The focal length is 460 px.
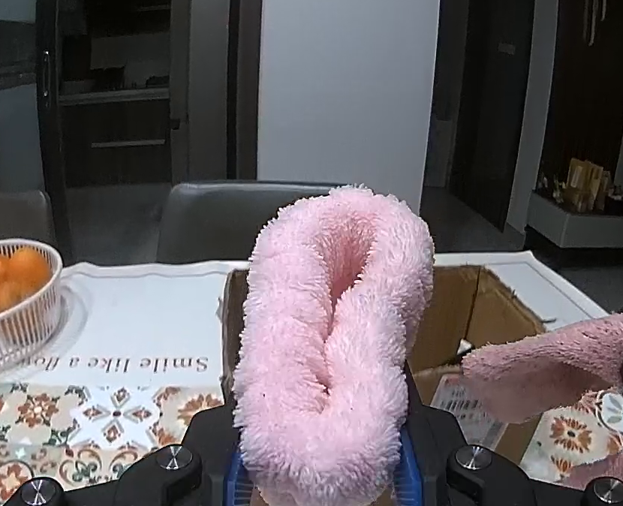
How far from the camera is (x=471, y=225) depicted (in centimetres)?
299.8

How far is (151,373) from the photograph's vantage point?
1.538 feet

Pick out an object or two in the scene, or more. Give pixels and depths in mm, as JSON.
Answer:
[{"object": "pink towel", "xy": [329, 345], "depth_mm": 99}]

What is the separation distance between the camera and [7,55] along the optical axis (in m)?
1.26

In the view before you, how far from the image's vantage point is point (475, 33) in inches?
121.64

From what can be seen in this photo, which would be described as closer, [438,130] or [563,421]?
[563,421]

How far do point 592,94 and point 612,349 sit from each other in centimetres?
282.9

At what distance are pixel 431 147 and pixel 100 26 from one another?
9.223ft

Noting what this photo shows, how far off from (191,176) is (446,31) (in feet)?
8.74

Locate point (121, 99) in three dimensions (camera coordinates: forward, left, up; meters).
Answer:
(2.996, 1.372, 1.101)

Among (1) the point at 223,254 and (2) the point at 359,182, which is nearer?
(1) the point at 223,254

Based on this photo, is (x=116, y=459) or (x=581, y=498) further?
(x=116, y=459)

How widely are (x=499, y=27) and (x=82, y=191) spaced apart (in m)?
3.22

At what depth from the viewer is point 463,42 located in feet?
10.77

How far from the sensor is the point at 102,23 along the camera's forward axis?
9.726 ft

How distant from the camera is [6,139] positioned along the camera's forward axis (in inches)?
54.81

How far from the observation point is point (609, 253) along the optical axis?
2.40 metres

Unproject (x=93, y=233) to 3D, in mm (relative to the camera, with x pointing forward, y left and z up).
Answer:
(2429, 1244, 110)
